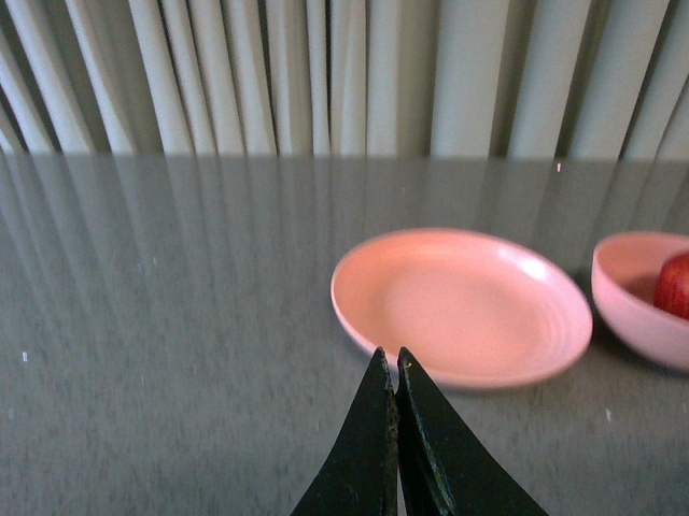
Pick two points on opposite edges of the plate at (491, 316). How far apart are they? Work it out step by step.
True size ~ 18.7 cm
Edge pixels: (334, 271), (587, 345)
Size in pixels = sqrt((587 - 334)**2 + (345 - 271)**2) = 264 px
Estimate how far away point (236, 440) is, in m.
0.247
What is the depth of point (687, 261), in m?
0.309
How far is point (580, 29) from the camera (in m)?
0.590
